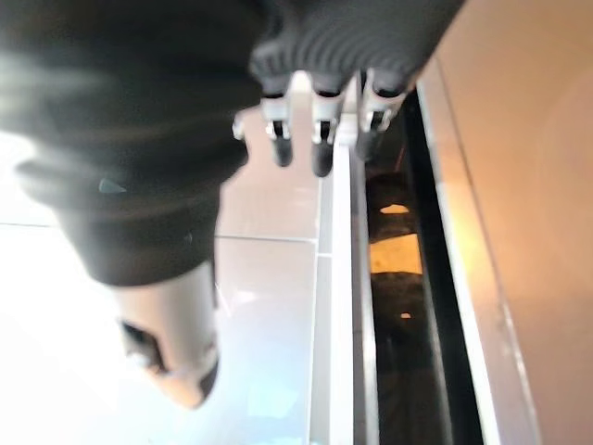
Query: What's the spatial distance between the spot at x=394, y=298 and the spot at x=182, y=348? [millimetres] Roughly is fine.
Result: About 84 mm
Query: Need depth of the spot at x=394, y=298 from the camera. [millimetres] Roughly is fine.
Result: About 122 mm
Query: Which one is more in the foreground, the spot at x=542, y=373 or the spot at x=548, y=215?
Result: The spot at x=542, y=373
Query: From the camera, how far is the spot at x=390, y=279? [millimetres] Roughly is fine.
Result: About 125 mm
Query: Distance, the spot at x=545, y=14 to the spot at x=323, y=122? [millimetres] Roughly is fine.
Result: About 161 mm
